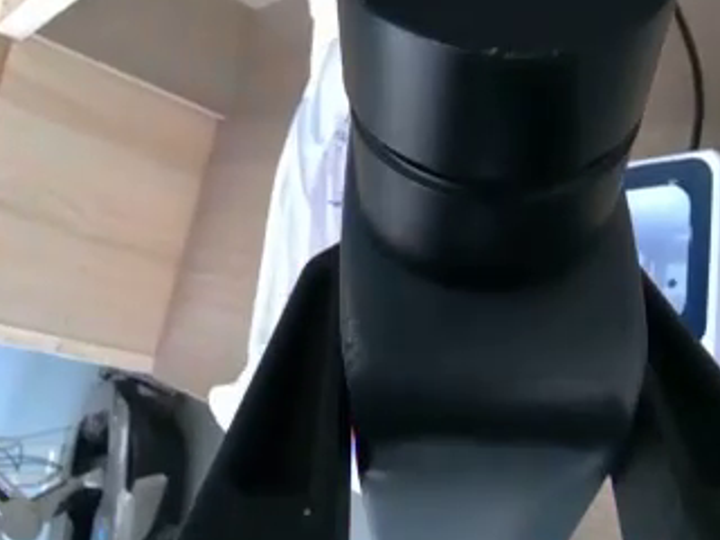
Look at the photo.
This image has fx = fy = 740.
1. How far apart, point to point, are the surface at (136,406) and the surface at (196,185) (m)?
1.375 m
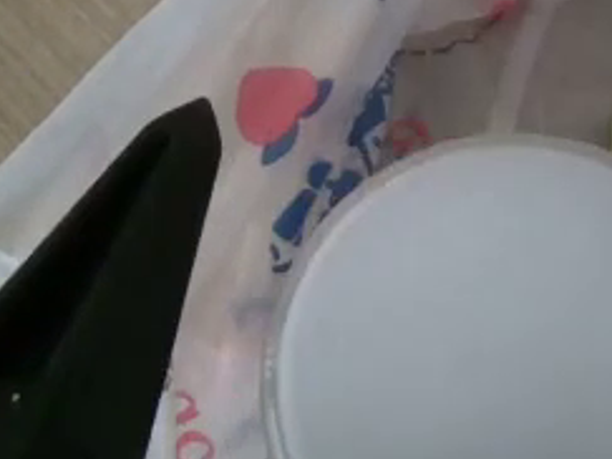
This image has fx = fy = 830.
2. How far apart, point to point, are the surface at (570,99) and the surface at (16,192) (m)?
0.177 m
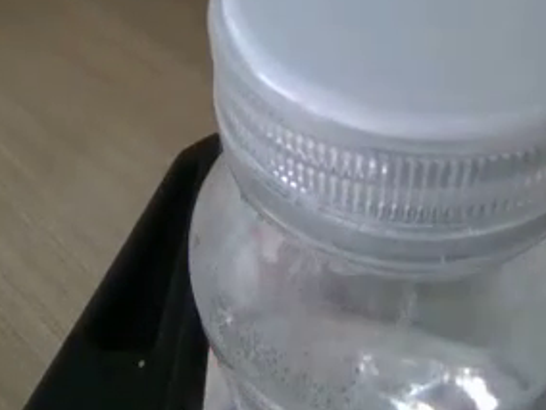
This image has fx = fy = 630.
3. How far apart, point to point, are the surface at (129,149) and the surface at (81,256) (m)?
0.084 m
